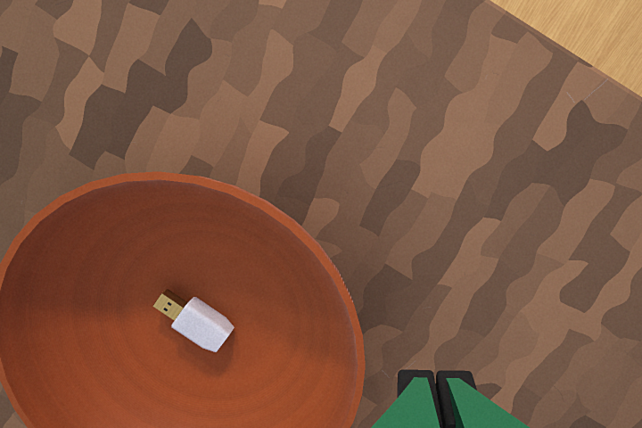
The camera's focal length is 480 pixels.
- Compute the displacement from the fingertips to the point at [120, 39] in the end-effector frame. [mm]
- 126 millimetres to the left, 105 millimetres up, 88 millimetres forward
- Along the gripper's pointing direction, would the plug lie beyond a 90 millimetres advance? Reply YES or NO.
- NO
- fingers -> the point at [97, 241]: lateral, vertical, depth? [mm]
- 140 millimetres to the left, 20 millimetres up, 72 millimetres forward
